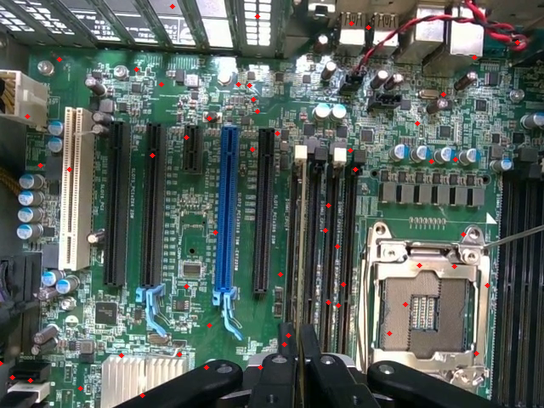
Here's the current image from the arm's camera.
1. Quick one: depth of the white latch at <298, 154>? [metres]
0.175 meters
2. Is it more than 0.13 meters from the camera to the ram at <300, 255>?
Yes
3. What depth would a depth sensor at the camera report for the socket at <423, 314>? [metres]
0.194 meters
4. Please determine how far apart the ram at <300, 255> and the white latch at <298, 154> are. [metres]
0.057 meters
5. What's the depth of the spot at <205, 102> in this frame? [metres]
0.192 meters
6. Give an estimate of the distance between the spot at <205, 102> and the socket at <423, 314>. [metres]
0.176 meters
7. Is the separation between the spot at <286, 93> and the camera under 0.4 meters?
Yes
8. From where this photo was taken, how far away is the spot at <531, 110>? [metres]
0.197 meters
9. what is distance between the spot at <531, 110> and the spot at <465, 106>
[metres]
0.040 meters
